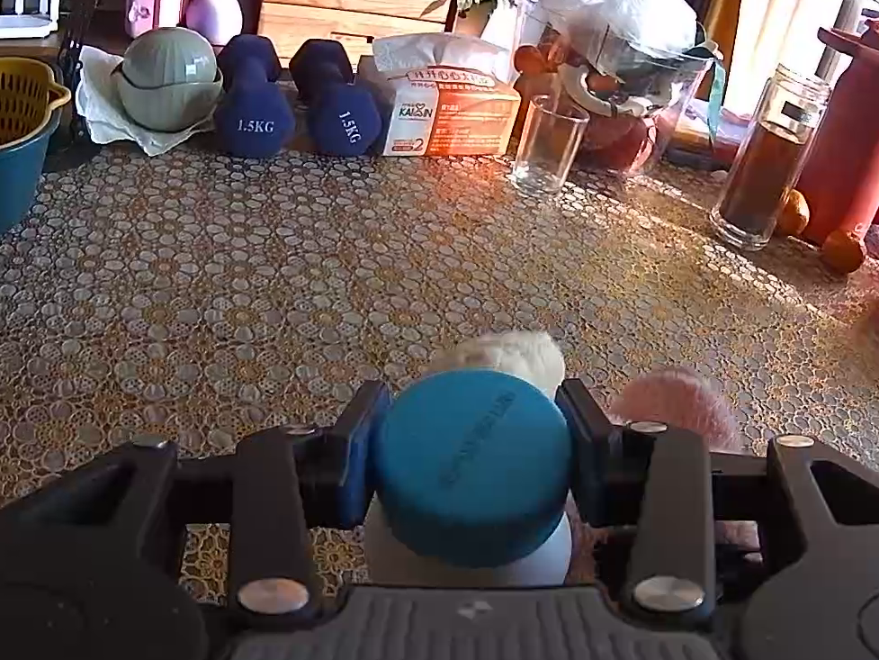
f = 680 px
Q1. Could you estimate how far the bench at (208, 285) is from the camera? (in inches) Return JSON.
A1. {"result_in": 14.9}

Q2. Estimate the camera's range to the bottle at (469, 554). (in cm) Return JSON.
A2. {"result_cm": 11.0}

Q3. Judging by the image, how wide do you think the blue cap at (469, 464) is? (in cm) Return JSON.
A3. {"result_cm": 3.5}

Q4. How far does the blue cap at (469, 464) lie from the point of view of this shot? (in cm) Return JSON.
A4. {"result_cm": 11.5}

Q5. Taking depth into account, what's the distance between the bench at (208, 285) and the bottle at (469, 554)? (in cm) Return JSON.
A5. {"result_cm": 31.3}

